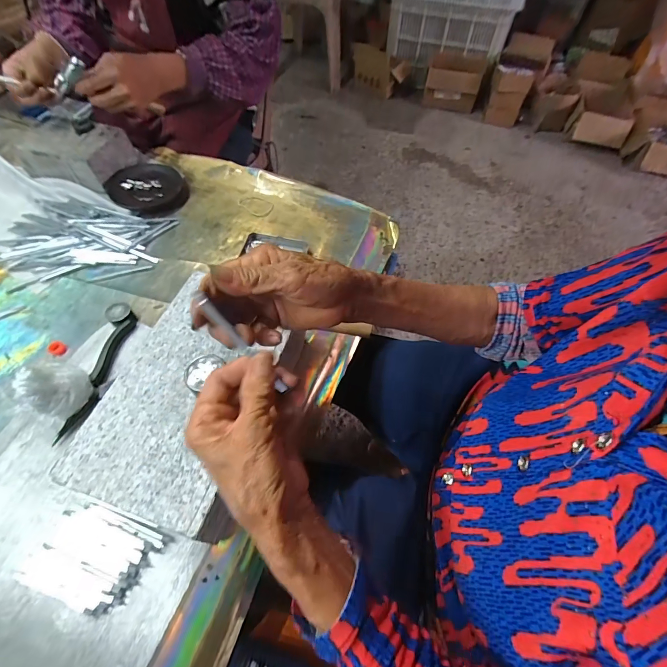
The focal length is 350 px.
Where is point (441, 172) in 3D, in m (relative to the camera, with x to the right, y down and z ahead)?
(0.485, -0.725, 1.556)

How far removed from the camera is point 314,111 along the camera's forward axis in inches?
81.43

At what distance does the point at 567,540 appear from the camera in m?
0.207

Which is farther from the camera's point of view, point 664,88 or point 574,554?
point 664,88

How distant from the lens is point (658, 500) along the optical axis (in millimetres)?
160

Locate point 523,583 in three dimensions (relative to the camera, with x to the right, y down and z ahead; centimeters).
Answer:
(12.5, 16.4, 22.7)

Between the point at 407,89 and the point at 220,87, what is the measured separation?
156.4 centimetres

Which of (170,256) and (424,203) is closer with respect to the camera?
(170,256)

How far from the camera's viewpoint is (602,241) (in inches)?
51.08

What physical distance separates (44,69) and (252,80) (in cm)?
35.4

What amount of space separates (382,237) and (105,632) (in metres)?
0.568

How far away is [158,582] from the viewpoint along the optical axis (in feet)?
1.024

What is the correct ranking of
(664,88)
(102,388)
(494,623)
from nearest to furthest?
(494,623) → (102,388) → (664,88)

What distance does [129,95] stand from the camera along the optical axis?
1.853 feet

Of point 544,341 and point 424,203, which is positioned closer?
point 544,341

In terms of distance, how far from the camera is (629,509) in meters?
0.176

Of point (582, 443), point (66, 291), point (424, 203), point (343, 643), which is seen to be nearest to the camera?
point (343, 643)

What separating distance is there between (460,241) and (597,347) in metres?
1.138

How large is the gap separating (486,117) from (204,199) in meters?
1.696

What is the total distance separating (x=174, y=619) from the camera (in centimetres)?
30.2

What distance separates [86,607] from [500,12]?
2254mm

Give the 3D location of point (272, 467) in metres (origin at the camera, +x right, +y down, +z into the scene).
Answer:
(-0.036, 0.079, 0.202)

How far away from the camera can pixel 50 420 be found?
36.5 centimetres
